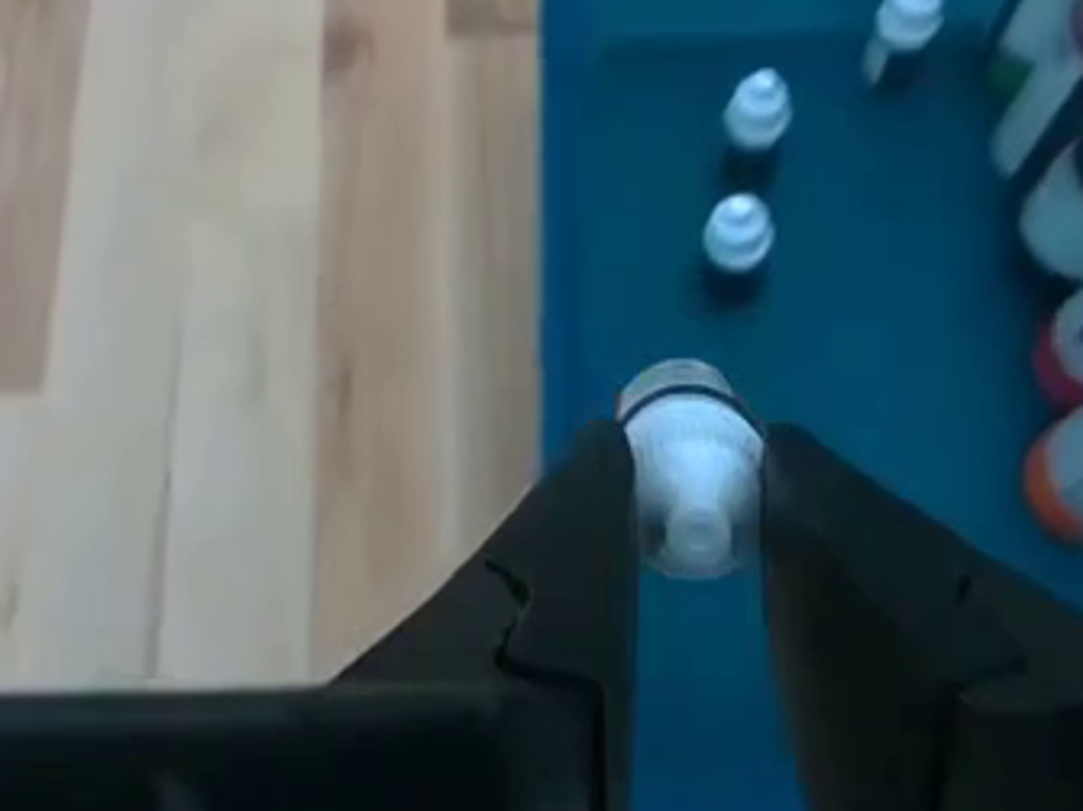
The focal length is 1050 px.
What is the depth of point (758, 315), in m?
0.324
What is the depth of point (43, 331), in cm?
33.7
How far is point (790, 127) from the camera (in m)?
0.346
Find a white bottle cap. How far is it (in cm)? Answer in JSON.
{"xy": [741, 227], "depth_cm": 28.8}
